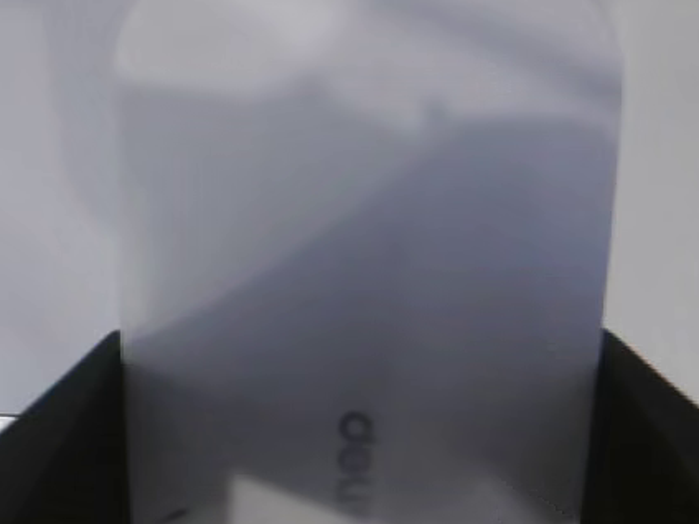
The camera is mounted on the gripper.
Question: Depth-wise, the surface at [122, 421] or the surface at [20, 328]: which comes first? Reply in plain English.
Answer: the surface at [122, 421]

Question: Depth-wise, the surface at [86, 7] or the surface at [472, 137]: which comes first? Reply in plain English.
Answer: the surface at [472, 137]

Question: Estimate depth: the white eraser seen at [366, 172]. Round it. Reply in plain English.
Answer: Estimated at 4 in.

